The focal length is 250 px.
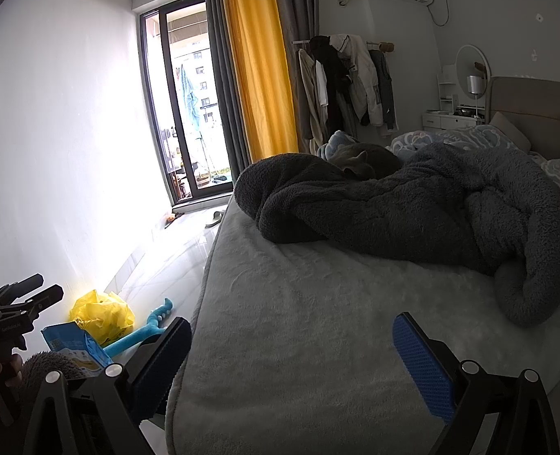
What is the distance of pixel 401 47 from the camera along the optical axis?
70.60 inches

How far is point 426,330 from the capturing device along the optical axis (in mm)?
255

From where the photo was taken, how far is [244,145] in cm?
201.4

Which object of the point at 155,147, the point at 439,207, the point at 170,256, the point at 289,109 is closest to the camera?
the point at 439,207

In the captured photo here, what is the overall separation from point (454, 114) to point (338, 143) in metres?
1.857

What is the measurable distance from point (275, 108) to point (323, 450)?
2158mm

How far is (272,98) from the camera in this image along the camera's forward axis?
6.249ft

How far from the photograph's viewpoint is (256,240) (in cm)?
56.8

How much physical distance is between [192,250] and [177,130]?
134.7 cm

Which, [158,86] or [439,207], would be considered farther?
[158,86]

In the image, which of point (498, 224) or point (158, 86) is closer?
point (498, 224)

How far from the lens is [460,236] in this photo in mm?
350

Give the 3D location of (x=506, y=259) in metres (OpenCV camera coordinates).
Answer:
(0.344, 0.042, 0.263)

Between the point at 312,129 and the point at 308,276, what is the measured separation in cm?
166.8

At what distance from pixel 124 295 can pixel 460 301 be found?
5.056ft

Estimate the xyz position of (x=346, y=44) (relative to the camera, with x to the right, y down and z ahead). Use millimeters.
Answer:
(521, -1524, 1618)

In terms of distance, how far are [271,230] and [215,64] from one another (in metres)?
1.866

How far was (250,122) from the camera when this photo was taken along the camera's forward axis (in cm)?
195.3

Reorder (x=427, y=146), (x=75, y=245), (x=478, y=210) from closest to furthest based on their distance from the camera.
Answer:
(x=478, y=210), (x=427, y=146), (x=75, y=245)

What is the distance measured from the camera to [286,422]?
0.613ft

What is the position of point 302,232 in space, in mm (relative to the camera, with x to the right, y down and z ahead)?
(48, 11, 529)

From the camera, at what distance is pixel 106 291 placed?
3.790 feet

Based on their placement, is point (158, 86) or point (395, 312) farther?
point (158, 86)
